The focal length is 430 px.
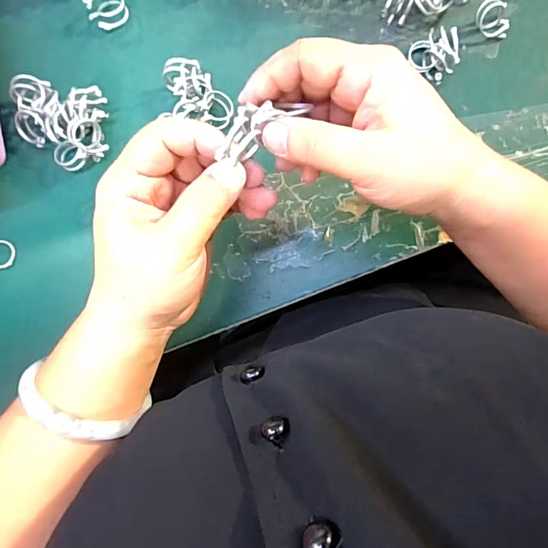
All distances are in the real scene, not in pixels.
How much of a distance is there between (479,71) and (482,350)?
0.226 m

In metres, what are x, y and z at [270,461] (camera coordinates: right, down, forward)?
(-0.001, 0.070, 0.162)

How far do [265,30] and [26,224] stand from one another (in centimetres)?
22.9

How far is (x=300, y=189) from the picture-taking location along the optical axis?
0.310 meters

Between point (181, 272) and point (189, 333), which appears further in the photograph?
point (189, 333)

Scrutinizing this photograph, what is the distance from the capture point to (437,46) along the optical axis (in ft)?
0.945

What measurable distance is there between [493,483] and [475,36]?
0.302m

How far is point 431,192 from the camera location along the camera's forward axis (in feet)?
0.645

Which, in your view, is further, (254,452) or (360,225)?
(360,225)

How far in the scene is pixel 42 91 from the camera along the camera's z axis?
32.4 cm

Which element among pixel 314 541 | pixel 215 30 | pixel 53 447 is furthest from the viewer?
pixel 215 30

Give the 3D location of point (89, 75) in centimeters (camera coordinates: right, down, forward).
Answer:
(-13.6, -15.0, 33.3)

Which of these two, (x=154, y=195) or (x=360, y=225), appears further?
(x=360, y=225)

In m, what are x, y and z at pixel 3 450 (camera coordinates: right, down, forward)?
(-0.137, 0.090, 0.235)

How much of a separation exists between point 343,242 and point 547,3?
0.232 metres

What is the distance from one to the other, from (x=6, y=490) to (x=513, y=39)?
0.421m

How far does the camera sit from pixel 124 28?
33.4cm

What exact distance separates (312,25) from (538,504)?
1.055 ft

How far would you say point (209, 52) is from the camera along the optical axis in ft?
1.058

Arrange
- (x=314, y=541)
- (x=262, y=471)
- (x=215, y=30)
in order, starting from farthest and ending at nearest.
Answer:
(x=215, y=30) → (x=262, y=471) → (x=314, y=541)

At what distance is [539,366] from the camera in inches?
6.56

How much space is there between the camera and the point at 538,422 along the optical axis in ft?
0.484

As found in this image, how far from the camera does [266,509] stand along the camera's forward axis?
143 millimetres
